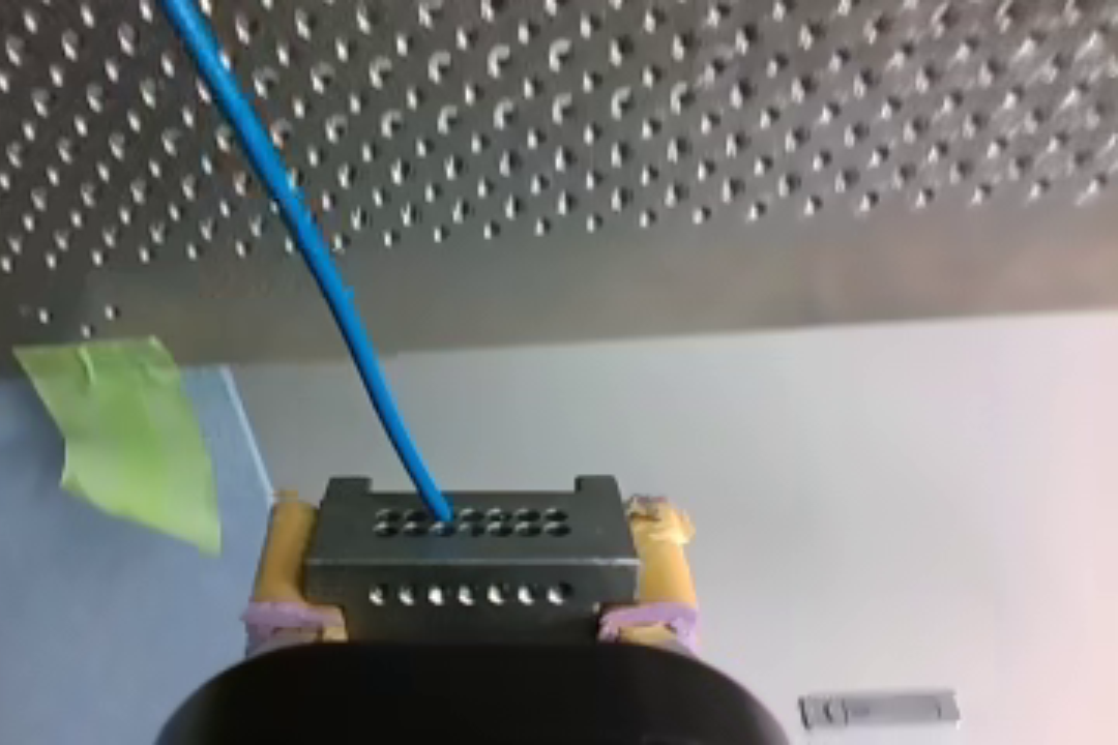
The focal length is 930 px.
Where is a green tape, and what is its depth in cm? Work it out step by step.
Location: (138, 470)
Opposite edges: (64, 470), (196, 423)
Apparent size = √((196 − 64)² + (470 − 423)²) = 140 px
True size ≈ 7.2 cm
Depth = focal length × true size / apparent size = 930 × 7.2 / 140 = 47.8 cm
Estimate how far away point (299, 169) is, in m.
0.34
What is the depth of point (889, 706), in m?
0.68
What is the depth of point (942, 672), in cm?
65.0
